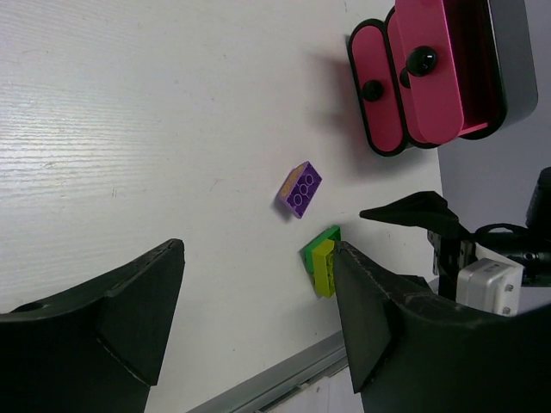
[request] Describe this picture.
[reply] Black gripper fingers reach over a pale tabletop with a few toy bricks on it, near a small set of pink drawers and another black robot gripper.
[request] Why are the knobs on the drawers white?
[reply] The knobs on the drawers are actually black.
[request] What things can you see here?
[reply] A purple toy brick, green and yellow bricks, pink drawers with black knobs, black gripper fingers, and part of another robot arm are in view.
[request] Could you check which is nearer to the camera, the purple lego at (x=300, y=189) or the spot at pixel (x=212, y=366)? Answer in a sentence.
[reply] Of the two, the purple lego at (x=300, y=189) and the spot at pixel (x=212, y=366), the one nearest the camera is the spot at pixel (x=212, y=366).
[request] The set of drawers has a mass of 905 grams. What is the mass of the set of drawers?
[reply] The set of drawers has a mass of 905 grams.
